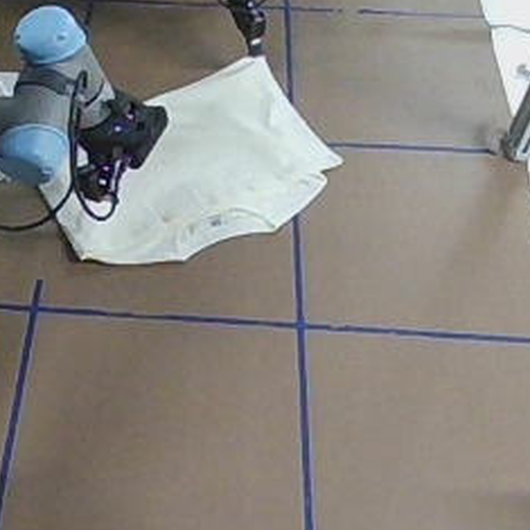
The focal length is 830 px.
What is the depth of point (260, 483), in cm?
108.8
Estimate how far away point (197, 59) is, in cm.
158.9
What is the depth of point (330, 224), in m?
1.352
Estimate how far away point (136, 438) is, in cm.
112.6
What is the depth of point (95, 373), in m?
1.186
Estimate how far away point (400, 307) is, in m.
1.255
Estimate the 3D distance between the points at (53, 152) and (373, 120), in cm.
78.6
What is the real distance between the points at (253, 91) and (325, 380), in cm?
61.0
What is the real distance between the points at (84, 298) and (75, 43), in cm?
41.5
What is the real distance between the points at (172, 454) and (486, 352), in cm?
48.7
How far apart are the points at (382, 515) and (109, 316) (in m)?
0.475
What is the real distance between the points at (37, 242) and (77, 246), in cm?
6.8
